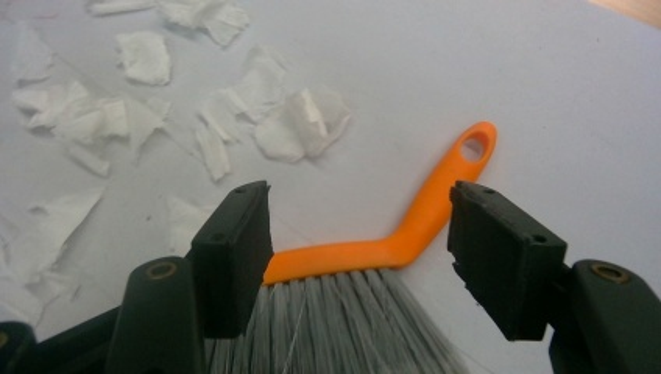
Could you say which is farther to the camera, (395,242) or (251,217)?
(395,242)

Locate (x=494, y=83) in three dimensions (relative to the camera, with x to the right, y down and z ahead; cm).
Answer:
(12.1, -7.6, 24.7)

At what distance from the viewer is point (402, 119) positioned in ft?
0.766

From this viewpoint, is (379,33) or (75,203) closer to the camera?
(75,203)

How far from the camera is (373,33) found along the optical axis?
0.865ft

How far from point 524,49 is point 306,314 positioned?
25.3 centimetres

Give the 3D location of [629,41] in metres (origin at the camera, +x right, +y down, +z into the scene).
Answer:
(0.236, -0.115, 0.266)

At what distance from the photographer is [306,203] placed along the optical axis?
0.209 m

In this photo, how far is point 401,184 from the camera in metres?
0.215

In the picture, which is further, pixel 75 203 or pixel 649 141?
pixel 649 141

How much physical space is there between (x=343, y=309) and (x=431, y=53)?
0.197 meters

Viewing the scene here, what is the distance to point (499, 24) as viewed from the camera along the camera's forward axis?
0.887 feet

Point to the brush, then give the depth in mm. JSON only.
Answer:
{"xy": [390, 257], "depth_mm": 182}

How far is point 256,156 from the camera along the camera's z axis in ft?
0.722

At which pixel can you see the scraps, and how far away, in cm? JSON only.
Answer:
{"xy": [301, 127], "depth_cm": 22.0}

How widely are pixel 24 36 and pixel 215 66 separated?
6.14 inches

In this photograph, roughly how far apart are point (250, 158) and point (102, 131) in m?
0.094

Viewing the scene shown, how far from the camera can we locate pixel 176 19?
25.7 centimetres

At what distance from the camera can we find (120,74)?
0.247 meters
